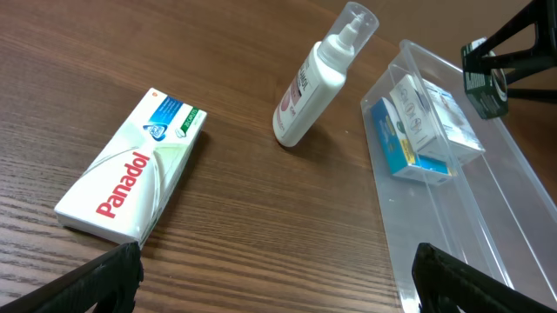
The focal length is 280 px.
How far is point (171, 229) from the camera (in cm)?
20.5
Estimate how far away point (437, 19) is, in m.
0.57
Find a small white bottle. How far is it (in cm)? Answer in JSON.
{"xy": [318, 83], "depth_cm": 23.3}
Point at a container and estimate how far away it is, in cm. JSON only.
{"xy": [463, 214], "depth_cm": 21.4}
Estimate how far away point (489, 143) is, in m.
0.34
